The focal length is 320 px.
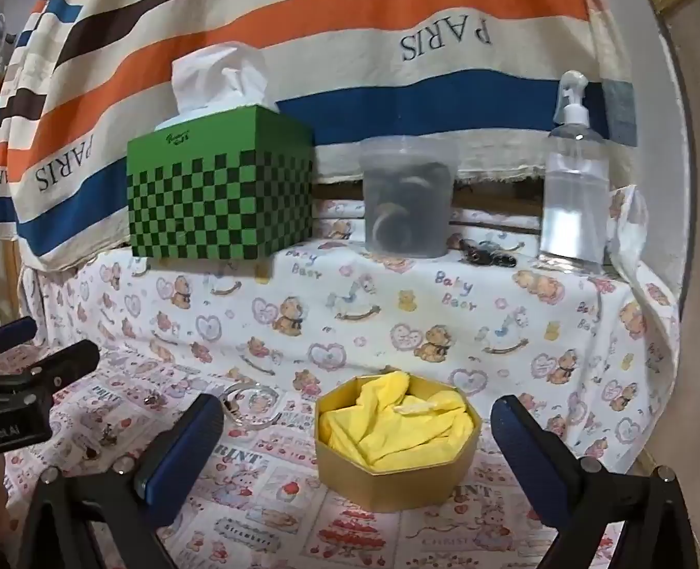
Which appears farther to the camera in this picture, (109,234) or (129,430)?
(109,234)

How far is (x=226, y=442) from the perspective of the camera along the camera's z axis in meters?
0.224

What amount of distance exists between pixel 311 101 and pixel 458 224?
220mm

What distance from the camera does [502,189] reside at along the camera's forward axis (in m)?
0.377

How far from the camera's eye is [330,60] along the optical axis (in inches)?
11.48

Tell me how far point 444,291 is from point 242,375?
0.229 meters

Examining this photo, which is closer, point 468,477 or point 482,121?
point 468,477

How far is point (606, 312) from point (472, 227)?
0.175m

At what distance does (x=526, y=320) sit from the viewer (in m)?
0.229

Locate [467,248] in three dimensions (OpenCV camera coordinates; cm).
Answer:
(11.3, -3.6, 29.0)

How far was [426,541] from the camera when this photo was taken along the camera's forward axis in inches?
5.42

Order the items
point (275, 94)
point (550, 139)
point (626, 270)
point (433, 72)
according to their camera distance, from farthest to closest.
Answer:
1. point (275, 94)
2. point (433, 72)
3. point (550, 139)
4. point (626, 270)

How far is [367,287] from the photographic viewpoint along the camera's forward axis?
264 millimetres

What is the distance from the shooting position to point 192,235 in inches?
10.40

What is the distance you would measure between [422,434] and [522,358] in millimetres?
110

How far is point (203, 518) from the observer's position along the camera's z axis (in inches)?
5.71

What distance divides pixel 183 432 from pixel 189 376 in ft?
0.934

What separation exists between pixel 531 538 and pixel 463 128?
351mm

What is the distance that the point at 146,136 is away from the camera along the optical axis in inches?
9.72

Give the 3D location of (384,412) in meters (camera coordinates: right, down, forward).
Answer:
(0.028, 0.106, 0.248)

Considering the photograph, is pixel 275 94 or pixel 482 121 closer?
pixel 482 121

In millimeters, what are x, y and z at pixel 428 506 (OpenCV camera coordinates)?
(51, 145, 166)

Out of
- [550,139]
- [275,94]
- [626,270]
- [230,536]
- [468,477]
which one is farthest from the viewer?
[275,94]
